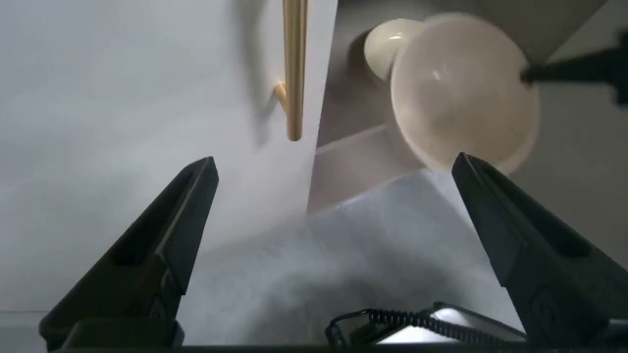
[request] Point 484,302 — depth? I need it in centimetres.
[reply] 77
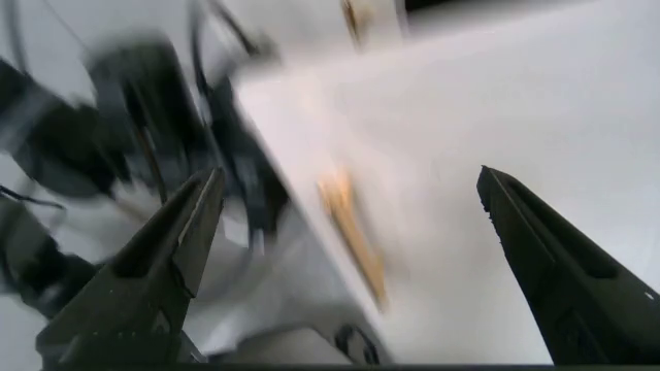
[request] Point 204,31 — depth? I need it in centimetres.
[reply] 65
